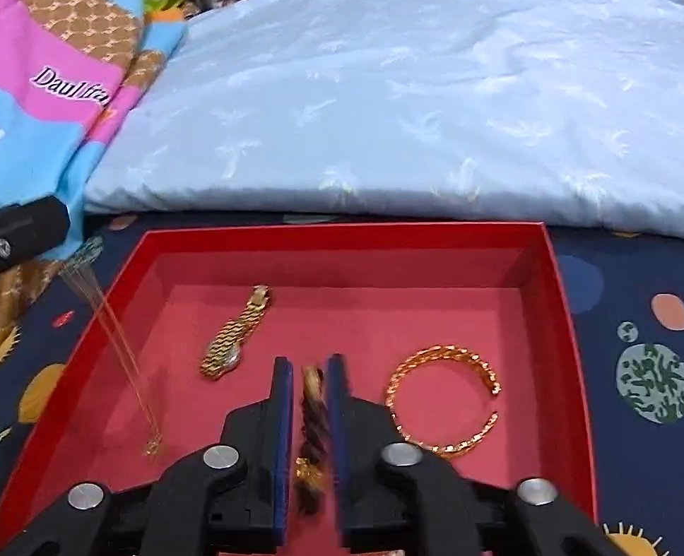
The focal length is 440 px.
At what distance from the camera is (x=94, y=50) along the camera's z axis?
444 mm

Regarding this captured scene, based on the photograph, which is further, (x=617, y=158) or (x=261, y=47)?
(x=261, y=47)

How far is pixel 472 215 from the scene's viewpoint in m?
0.28

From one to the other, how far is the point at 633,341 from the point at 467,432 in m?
0.12

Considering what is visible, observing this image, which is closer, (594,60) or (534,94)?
(534,94)

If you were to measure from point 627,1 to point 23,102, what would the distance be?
100.1 cm

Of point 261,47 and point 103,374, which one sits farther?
point 261,47

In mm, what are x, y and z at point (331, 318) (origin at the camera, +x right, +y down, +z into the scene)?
(-6, 23, 254)

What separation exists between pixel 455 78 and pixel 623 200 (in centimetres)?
21.3

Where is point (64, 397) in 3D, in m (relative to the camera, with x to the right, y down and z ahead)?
(-0.142, 0.063, 0.187)

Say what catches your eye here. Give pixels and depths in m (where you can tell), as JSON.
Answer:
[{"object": "blurred bead bracelet", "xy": [311, 425]}, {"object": "red tray", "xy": [548, 307], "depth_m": 0.200}]

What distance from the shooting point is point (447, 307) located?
247mm

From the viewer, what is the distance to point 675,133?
0.955 ft

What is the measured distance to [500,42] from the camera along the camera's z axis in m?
0.45

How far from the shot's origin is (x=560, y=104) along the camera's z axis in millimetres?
332

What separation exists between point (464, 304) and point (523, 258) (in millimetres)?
43

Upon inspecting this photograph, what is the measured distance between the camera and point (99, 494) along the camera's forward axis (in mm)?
59

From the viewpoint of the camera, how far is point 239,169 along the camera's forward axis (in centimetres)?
31.9
